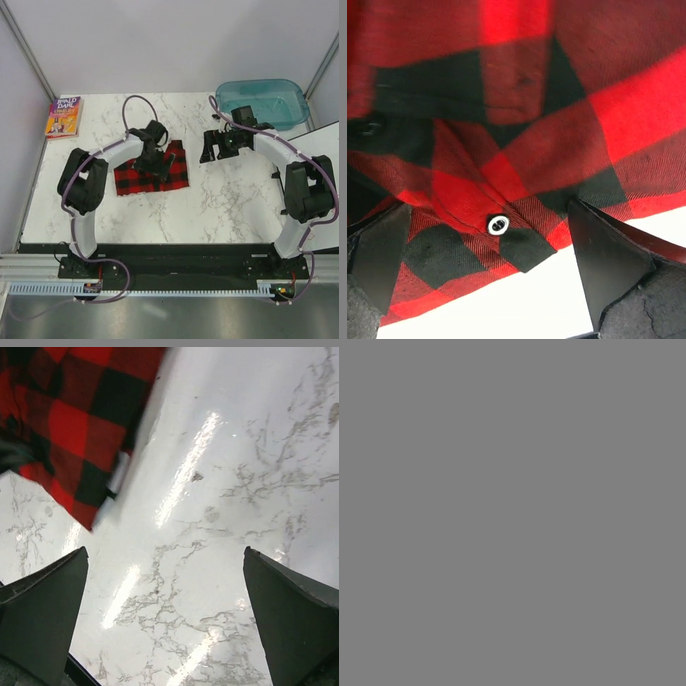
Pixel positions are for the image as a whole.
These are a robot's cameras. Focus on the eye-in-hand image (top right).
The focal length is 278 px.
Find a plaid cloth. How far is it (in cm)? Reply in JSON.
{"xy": [494, 140], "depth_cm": 12.6}
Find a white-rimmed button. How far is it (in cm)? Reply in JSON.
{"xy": [498, 225], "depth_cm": 14.1}
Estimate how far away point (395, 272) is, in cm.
12.8
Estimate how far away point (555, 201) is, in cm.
14.3
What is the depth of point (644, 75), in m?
0.119
